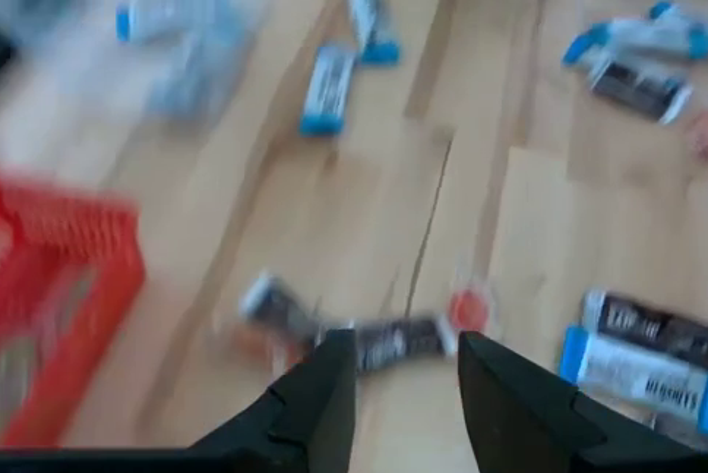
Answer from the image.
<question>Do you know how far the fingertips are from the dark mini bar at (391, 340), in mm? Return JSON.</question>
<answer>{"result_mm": 163}</answer>
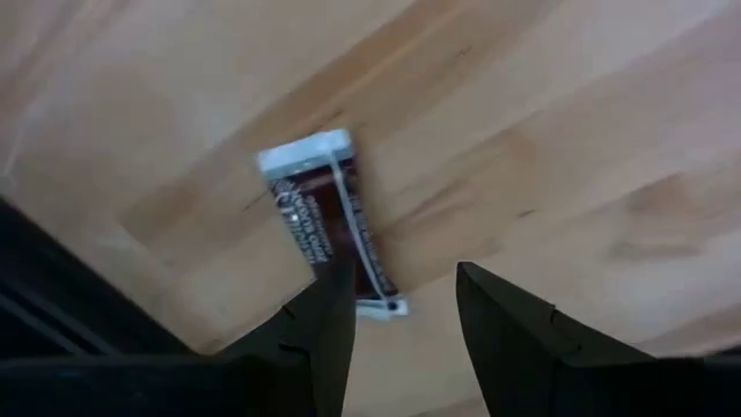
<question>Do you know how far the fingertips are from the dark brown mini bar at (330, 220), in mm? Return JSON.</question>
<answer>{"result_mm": 36}</answer>
